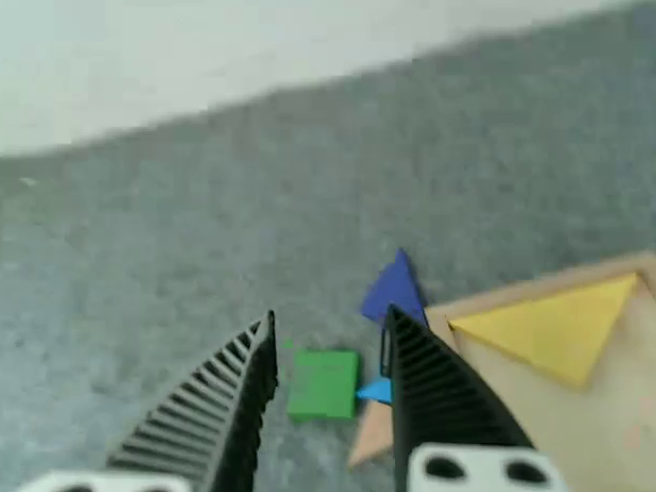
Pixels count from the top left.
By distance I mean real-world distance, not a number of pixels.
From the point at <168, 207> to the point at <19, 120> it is 22 centimetres.
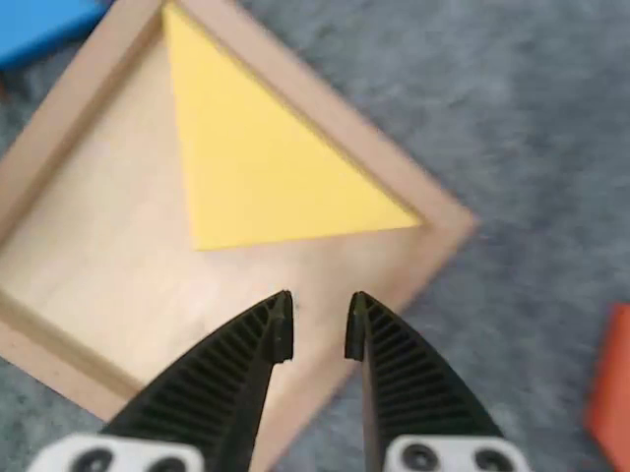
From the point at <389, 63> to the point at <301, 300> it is 8 centimetres.
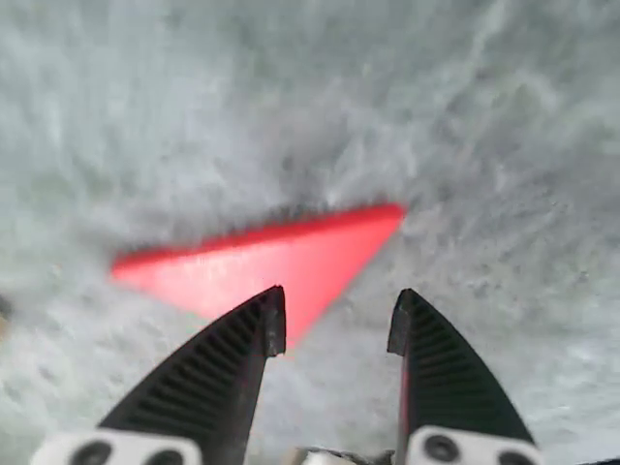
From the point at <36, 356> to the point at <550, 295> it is 20 centimetres.
